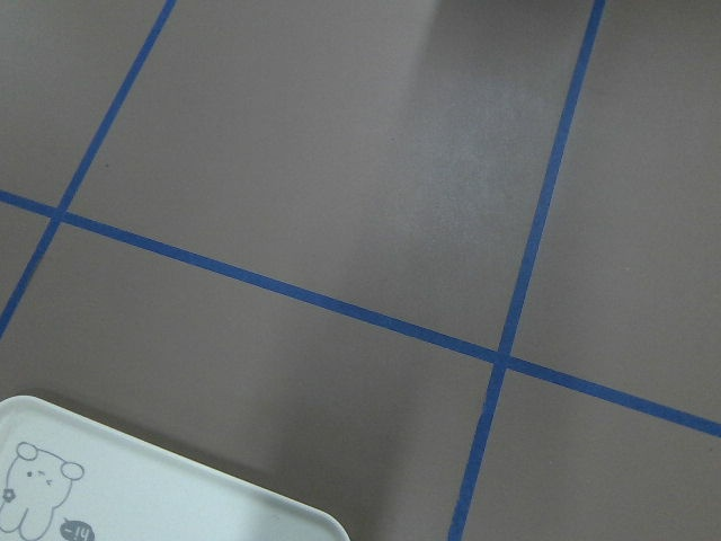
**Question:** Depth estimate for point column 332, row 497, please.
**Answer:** 39.2 centimeters from the camera.

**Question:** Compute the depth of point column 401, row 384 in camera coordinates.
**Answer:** 41.1 centimeters or so.

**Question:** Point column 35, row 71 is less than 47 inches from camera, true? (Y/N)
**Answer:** Y

